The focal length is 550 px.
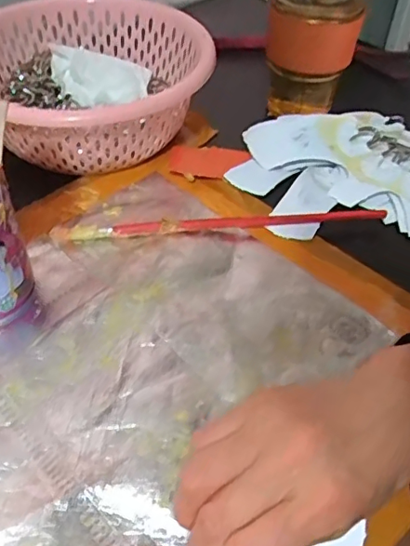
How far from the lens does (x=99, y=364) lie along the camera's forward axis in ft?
1.157

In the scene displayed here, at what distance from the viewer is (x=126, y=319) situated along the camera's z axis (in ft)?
1.212

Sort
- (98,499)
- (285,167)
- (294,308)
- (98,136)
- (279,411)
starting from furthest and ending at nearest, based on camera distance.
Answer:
(285,167) > (98,136) > (294,308) > (98,499) > (279,411)

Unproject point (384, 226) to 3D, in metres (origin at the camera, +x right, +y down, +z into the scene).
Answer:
(0.149, -0.039, 0.457)

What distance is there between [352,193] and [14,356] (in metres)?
0.303

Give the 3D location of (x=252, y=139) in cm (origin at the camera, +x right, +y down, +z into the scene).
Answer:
(4.3, -12.1, 49.6)

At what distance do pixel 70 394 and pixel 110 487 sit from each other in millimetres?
67

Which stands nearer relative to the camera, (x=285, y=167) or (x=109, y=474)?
(x=109, y=474)

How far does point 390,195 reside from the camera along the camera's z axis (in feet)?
1.505

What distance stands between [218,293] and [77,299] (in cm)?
10.1

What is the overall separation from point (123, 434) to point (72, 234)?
0.171m

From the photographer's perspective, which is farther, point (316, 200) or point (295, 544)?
point (316, 200)

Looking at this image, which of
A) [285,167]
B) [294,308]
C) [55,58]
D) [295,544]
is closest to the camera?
[295,544]

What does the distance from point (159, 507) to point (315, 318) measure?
0.549 ft

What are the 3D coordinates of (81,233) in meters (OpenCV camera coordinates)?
(-0.096, -0.031, 0.422)

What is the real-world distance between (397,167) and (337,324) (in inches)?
6.56

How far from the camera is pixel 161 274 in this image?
0.403 metres

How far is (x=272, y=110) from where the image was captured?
0.559 metres

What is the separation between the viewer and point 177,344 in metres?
0.361

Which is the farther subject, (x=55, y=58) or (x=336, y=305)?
(x=55, y=58)

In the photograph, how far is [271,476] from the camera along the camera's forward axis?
0.760 feet

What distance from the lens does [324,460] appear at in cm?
23.1

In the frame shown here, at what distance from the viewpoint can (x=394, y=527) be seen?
29.3 cm
